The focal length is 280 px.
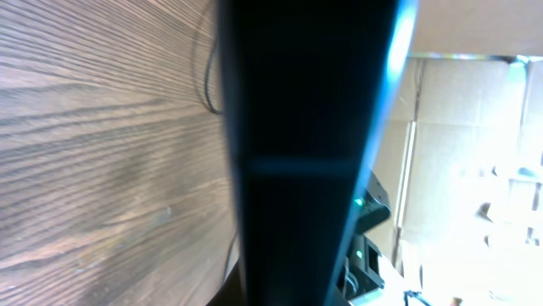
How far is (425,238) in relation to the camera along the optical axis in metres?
0.98

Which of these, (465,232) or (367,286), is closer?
(367,286)

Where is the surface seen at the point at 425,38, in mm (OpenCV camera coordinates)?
(429, -320, 763)

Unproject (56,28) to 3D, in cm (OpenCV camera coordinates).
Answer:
(-15.2, -8.8, 19.2)

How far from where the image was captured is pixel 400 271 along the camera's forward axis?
1.01m

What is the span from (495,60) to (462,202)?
0.48 meters

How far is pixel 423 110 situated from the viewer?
37.05 inches

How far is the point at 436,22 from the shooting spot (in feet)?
2.09

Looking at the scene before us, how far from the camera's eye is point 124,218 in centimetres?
27.3

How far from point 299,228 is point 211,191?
42.3cm

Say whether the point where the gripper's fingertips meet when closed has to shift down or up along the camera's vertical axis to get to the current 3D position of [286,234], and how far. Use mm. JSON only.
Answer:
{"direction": "up", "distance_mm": 18}

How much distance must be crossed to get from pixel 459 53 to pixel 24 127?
3.557 ft

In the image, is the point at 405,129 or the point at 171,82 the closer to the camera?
the point at 171,82

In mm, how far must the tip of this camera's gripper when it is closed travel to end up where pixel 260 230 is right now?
45

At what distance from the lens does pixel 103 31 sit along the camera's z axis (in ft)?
0.75

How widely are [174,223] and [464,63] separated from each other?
1.01m

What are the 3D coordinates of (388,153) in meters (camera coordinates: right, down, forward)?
(0.413, 0.000, 0.978)

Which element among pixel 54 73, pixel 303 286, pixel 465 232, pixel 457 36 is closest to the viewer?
pixel 303 286

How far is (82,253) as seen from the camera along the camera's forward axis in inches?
9.08

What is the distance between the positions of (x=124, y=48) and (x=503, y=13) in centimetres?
71.2

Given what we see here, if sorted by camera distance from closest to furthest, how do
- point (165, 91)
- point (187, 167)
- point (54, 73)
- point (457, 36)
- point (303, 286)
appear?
point (303, 286) → point (54, 73) → point (165, 91) → point (187, 167) → point (457, 36)

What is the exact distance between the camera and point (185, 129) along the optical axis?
1.193 ft

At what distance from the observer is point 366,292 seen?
0.33m

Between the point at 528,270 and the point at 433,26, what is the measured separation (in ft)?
2.87

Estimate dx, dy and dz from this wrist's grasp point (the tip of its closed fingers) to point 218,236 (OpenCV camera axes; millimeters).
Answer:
(-98, 120, 413)

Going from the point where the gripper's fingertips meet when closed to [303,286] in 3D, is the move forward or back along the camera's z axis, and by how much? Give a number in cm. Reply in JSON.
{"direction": "back", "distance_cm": 3.3}

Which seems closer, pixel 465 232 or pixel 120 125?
pixel 120 125
